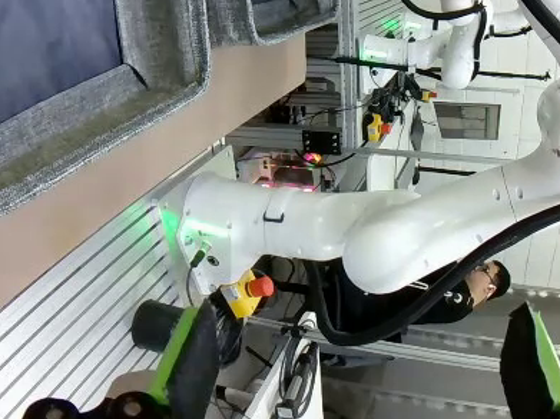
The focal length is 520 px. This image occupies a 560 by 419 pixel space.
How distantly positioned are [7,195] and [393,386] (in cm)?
338.0

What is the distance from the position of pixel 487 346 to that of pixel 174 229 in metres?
3.242

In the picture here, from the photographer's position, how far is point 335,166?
228.0 cm

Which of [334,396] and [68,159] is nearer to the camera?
[68,159]

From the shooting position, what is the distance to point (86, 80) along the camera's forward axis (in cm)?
42.9

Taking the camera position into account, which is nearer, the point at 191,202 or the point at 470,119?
the point at 191,202

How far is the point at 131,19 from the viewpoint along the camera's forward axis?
0.457m

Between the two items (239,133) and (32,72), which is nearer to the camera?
(32,72)

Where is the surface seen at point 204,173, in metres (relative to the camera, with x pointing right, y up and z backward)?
(-0.132, 0.061, -0.896)

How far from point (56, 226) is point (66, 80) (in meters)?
0.125

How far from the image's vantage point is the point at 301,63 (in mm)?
890

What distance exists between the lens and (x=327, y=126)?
197.5 centimetres

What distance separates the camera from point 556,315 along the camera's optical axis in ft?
11.614

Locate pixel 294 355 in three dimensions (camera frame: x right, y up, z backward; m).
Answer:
(0.028, -0.327, -1.134)

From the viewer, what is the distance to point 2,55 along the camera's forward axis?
0.339 metres

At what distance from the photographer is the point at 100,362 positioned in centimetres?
70.9

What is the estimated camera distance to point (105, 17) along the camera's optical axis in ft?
1.421

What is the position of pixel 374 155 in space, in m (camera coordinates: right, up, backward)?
(0.355, 0.205, -1.929)

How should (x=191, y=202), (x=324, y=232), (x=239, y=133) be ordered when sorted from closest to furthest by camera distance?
1. (x=324, y=232)
2. (x=191, y=202)
3. (x=239, y=133)

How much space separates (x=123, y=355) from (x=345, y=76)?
1.349 metres

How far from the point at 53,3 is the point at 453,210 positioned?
54.0cm

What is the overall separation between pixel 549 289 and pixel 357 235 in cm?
360.1

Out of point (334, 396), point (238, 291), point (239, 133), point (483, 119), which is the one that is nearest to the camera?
point (238, 291)
